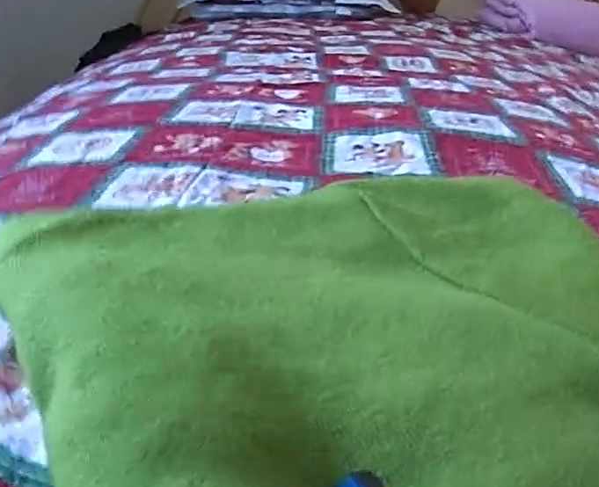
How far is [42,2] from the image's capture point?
70.54 inches

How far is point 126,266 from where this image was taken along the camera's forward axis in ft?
0.550

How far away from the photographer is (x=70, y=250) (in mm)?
183

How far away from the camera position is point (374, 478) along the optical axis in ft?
0.334

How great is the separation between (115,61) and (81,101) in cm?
42.8

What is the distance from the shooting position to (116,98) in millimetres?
558

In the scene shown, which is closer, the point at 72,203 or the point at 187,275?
the point at 187,275

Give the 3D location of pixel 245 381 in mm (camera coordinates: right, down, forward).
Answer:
(-12, 33, 125)

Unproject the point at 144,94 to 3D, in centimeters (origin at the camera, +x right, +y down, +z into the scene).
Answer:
(-16.2, -16.9, 56.6)

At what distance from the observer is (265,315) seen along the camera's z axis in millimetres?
149

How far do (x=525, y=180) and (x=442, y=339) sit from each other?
0.265 meters

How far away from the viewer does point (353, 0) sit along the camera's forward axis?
1344 millimetres

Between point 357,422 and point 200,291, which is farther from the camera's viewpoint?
point 200,291

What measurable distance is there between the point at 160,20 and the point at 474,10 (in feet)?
3.680

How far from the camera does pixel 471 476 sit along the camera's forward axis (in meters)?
0.109

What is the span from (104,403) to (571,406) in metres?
0.119

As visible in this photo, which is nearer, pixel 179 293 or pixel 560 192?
pixel 179 293

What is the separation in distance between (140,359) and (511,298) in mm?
118

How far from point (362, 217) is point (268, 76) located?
1.593 feet

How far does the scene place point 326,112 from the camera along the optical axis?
0.488 metres

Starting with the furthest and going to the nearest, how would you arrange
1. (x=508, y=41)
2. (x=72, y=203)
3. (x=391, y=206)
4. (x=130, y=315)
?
1. (x=508, y=41)
2. (x=72, y=203)
3. (x=391, y=206)
4. (x=130, y=315)

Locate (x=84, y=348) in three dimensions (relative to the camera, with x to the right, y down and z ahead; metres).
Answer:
(-0.057, 0.028, 0.134)

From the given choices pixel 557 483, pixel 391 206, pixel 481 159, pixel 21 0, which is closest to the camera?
pixel 557 483
